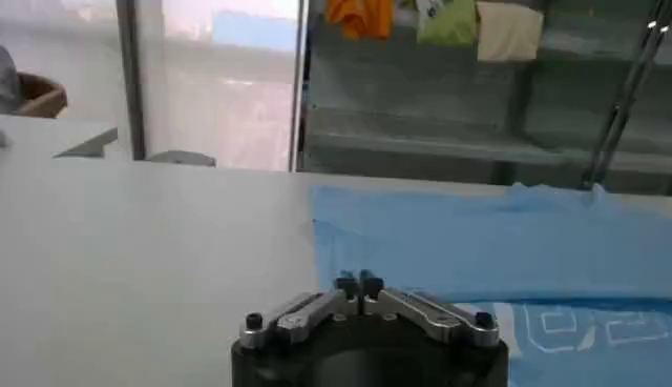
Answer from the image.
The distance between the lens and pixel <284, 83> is 1.51 metres.
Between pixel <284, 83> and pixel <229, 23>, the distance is 0.31 metres.
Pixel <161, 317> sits 0.23 metres from the camera.
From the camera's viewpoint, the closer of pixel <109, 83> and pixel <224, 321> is pixel <224, 321>.
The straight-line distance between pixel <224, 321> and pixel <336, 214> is 0.20 metres.
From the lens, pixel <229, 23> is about 1.41 metres away.
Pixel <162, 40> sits 1.42 metres from the camera.
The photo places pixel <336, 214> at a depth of 0.41 metres.
